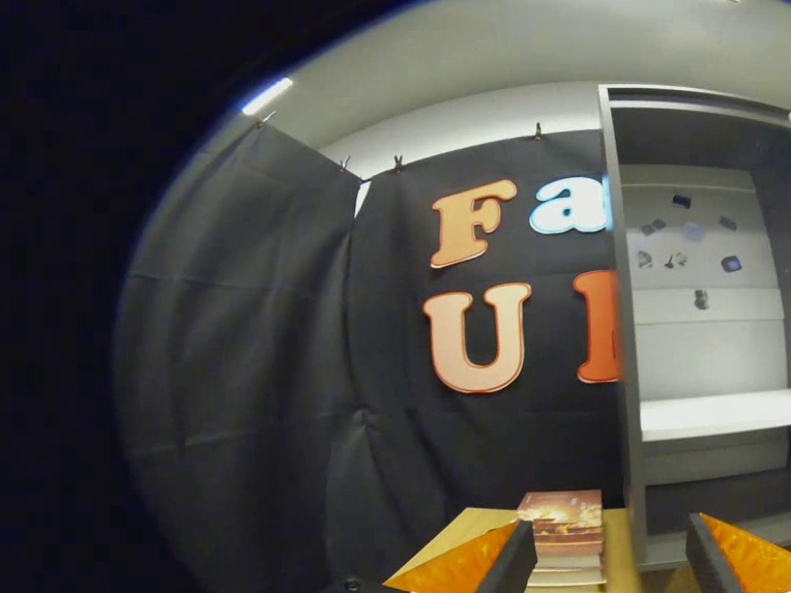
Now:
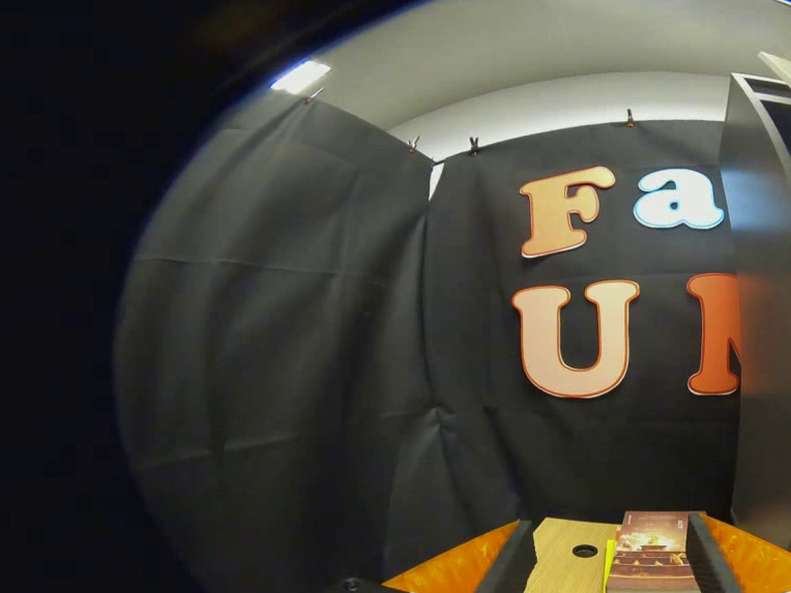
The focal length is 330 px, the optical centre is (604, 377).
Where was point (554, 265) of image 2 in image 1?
[459, 273]
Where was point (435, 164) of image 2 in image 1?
[362, 182]
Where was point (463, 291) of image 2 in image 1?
[382, 301]
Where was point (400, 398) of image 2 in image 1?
[329, 401]
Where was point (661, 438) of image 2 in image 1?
[557, 425]
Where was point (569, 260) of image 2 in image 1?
[472, 267]
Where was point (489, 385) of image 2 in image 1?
[406, 386]
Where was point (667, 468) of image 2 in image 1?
[566, 453]
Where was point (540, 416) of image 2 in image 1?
[452, 412]
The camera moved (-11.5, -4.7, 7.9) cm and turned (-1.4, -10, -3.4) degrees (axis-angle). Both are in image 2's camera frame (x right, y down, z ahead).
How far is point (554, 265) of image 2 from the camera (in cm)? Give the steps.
Same point in image 1: (459, 273)
Lens distortion: too large to triangulate
Depth ~ 81.9 cm
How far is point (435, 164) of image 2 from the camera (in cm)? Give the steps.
Same point in image 1: (362, 182)
Lens distortion: too large to triangulate
Depth ~ 84.3 cm
